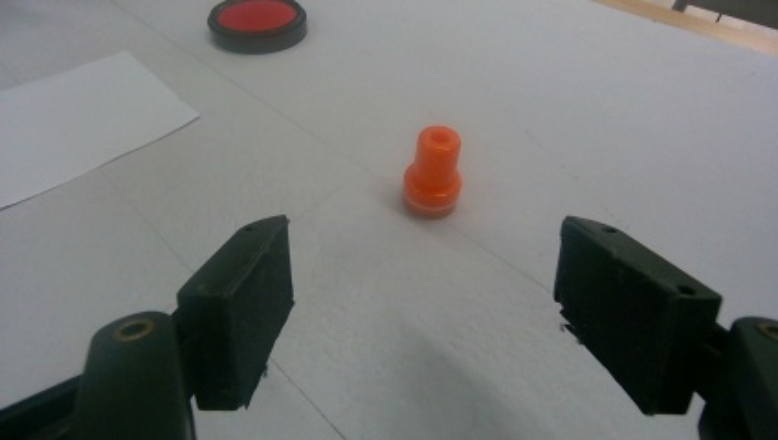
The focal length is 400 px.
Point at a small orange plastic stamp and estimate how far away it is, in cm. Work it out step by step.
Pixel: (433, 171)
Edges: (433, 125), (433, 219)
Apparent span = 219 - 125 = 94 px
Physical span ≈ 4.1 cm
Distance from the camera = focal length · physical span / apparent span = 400 · 4.1 / 94 = 17.4 cm
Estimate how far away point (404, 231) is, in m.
0.178
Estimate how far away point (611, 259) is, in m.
0.080
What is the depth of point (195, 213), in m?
0.181
